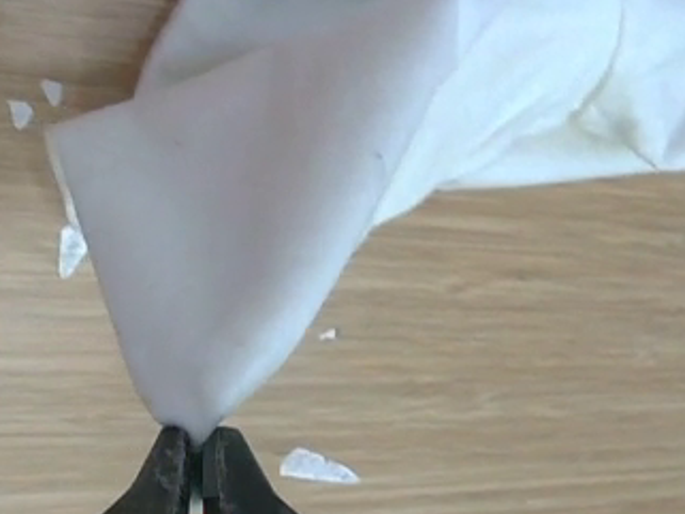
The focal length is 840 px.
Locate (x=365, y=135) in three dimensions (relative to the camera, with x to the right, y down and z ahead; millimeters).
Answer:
(4, -24, 176)

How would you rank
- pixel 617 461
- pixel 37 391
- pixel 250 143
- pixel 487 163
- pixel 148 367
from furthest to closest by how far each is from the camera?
pixel 617 461 → pixel 487 163 → pixel 37 391 → pixel 250 143 → pixel 148 367

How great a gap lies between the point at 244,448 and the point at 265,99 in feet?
0.295

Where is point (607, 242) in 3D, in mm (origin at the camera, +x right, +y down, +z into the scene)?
(97, -5, 328)

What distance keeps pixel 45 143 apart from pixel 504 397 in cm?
20.0

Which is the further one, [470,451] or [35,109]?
[470,451]

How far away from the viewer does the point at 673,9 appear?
0.275 metres

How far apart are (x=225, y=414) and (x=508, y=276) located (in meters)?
0.194

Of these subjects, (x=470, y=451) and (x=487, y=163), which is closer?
(x=487, y=163)

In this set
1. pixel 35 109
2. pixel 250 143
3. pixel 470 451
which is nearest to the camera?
pixel 250 143

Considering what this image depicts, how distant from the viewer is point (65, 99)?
223mm

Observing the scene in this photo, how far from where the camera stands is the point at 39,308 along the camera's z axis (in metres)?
0.237

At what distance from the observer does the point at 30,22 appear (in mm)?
213

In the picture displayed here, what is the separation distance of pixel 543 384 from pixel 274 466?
114 mm

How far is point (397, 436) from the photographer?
1.036 ft

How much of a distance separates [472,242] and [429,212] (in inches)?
0.88

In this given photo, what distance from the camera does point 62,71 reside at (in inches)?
8.66

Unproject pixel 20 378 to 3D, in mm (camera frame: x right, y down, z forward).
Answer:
(-97, 36, 241)

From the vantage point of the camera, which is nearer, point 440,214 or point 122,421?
point 122,421

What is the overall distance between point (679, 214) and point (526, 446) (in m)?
0.107

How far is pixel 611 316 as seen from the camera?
0.344m

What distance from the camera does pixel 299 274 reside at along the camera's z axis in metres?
0.154

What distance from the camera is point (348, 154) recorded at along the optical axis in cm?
17.2
